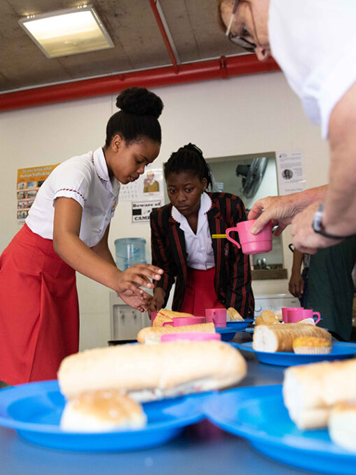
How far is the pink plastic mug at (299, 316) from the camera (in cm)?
138.7
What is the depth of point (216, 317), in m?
1.473
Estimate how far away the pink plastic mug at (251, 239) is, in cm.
124.9
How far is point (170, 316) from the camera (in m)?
1.369
